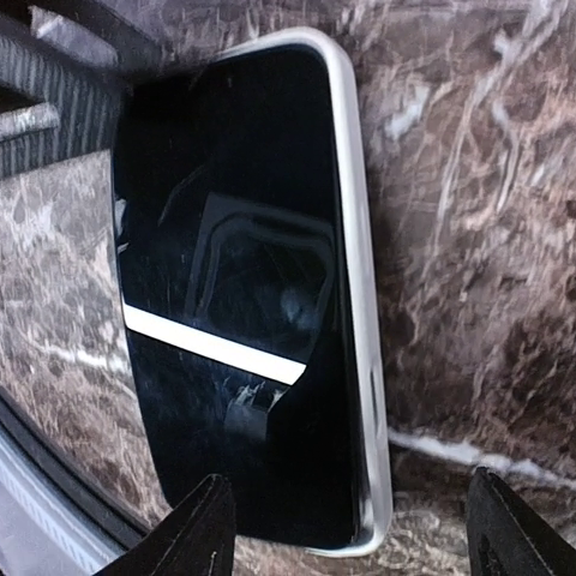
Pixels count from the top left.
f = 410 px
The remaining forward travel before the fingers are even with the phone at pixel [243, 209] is 3.6 centimeters.
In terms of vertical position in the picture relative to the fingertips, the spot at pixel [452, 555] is further down.
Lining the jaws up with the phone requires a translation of 2.7 centimeters to the left and 6.2 centimeters up.
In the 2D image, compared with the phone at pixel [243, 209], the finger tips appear lower.
